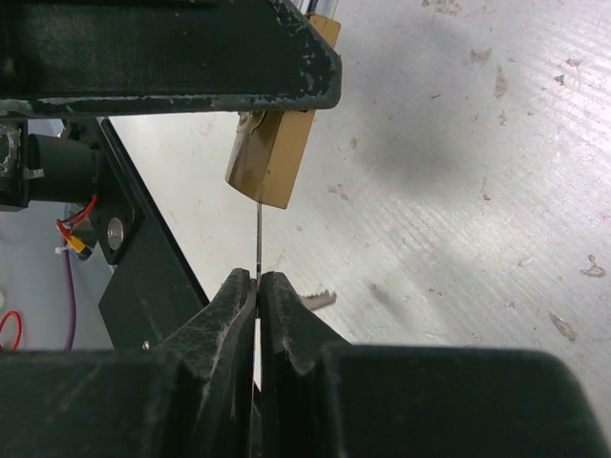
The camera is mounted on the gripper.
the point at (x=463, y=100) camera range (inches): 7
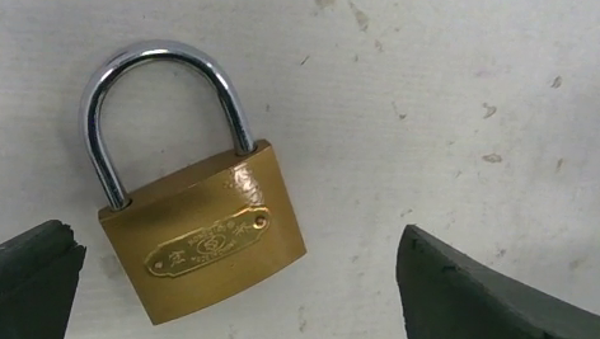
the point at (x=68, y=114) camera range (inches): 7
